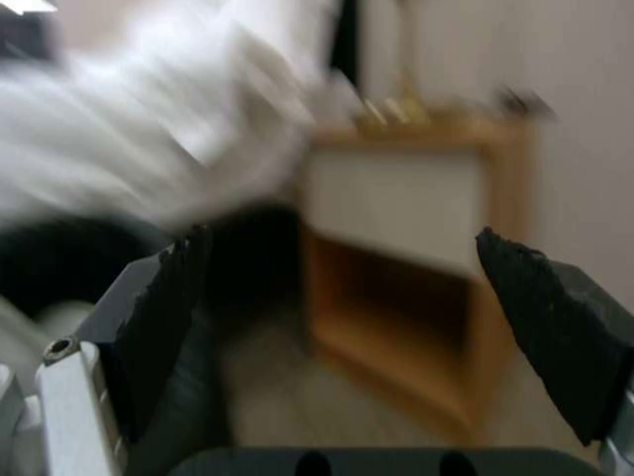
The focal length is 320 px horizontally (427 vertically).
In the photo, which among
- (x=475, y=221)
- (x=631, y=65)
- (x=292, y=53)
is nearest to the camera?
(x=475, y=221)

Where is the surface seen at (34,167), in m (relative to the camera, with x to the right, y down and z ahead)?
(-0.360, -0.069, 0.408)

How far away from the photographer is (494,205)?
0.473 m

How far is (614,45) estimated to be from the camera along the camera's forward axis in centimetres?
58.7

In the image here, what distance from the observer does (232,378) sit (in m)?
0.787

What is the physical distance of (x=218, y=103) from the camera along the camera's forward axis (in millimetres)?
502

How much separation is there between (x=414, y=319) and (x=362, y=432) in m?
0.243

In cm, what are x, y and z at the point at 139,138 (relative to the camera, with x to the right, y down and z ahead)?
(-26.9, -11.5, 48.7)

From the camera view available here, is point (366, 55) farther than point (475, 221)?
Yes

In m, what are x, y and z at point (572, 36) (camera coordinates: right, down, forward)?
(0.500, -0.297, 0.621)

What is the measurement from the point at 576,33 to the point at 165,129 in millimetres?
769

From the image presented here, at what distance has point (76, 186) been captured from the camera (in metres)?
0.434

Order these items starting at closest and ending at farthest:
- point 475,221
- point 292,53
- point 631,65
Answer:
point 475,221 → point 631,65 → point 292,53

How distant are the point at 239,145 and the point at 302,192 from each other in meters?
0.159

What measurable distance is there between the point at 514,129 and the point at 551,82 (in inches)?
9.80

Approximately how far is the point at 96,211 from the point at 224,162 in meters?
0.200

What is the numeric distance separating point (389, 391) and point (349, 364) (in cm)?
10.7

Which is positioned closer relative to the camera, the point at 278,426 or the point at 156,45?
the point at 156,45

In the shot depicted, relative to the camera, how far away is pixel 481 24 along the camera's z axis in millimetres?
721

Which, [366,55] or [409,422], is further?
[366,55]

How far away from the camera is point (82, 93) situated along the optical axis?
1.505ft

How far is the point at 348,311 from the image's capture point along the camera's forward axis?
0.836m

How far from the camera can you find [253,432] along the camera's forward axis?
2.166 feet
